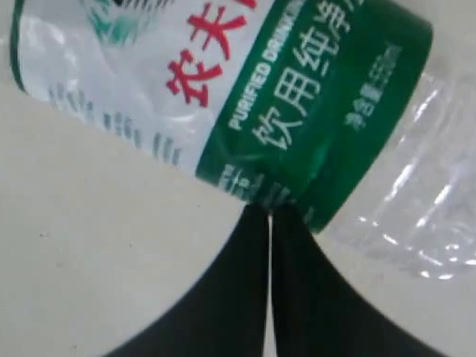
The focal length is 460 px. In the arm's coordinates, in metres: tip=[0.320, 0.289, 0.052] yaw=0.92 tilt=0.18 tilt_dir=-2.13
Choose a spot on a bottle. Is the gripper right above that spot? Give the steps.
Bottle: at (173, 28)
Spot straight below the gripper: (299, 154)
Offset right in the picture ≈ -0.027 m
Offset up in the picture ≈ 0.052 m
Picture right, in the arm's axes = (cos(yaw), sin(yaw)) = (cos(0.92), sin(0.92)) = (0.606, 0.796)
Picture up, in the arm's axes = (-sin(yaw), cos(yaw)) = (-0.796, 0.606)
Move = offset right * picture right + offset up * picture up = -0.027 * (0.606, 0.796) + 0.052 * (-0.796, 0.606) = (-0.058, 0.010) m
Target = tip + move = (0.320, 0.289) + (-0.058, 0.010) = (0.262, 0.299) m
Distance to move = sqrt((-0.058)^2 + 0.010^2) = 0.059 m
Lined up (within 0.02 m)? 0.059 >= 0.02, so no
